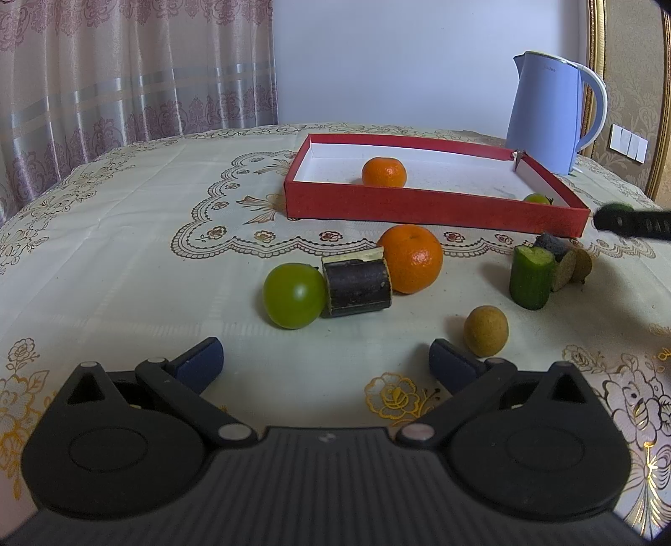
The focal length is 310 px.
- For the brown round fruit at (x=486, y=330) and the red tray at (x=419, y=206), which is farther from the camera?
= red tray
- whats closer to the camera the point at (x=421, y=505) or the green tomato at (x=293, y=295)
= point at (x=421, y=505)
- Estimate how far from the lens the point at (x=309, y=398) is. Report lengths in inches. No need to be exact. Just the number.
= 5
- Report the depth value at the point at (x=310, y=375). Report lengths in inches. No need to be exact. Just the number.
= 5
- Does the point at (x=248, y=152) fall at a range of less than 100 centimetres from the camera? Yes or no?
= yes
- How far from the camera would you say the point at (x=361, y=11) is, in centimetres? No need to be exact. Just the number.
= 87
